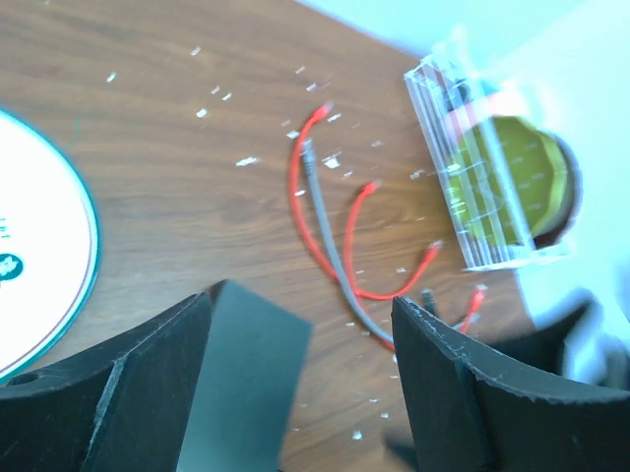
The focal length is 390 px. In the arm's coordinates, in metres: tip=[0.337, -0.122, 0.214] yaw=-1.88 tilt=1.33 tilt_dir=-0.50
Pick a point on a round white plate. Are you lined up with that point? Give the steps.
Round white plate: at (49, 225)
Where the gripper would land if lowered straight down: (145, 356)
Offset right in the image ~ -0.083 m
Offset up in the image ~ 0.077 m
Image right, in the arm's axes = (cos(yaw), sin(yaw)) = (cos(-1.88), sin(-1.88)) = (-0.304, -0.953)
Image up, in the arm's axes = (-sin(yaw), cos(yaw)) = (0.953, -0.304)
Move = offset right * image right + offset up * image up = -0.083 * (-0.304, -0.953) + 0.077 * (0.953, -0.304) = (0.099, 0.056) m
New position = tip + move = (0.337, -0.122) + (0.099, 0.056) = (0.436, -0.066) m
Length of the move = sqrt(0.099**2 + 0.056**2) = 0.114 m
Lined up (within 0.02 m)? 0.114 >= 0.02, so no
